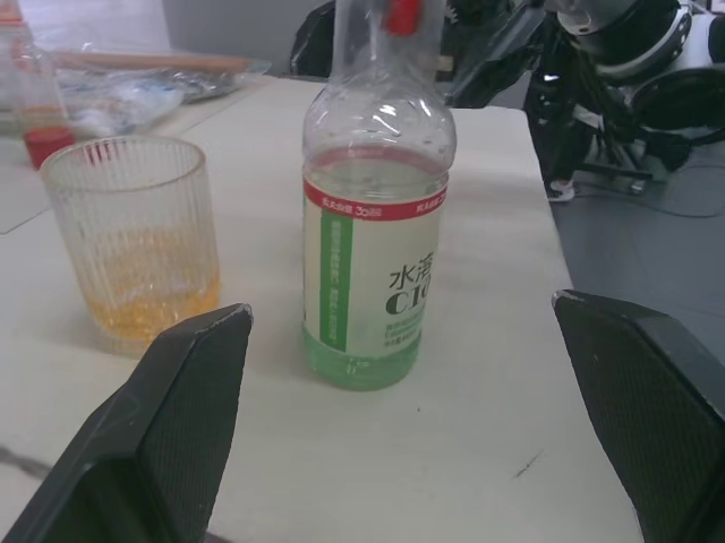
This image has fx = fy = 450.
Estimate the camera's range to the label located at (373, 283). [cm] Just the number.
18.0
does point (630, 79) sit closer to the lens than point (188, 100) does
yep
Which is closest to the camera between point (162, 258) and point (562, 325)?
point (562, 325)
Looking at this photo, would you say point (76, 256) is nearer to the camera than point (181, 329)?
nope
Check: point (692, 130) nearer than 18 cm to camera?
nope
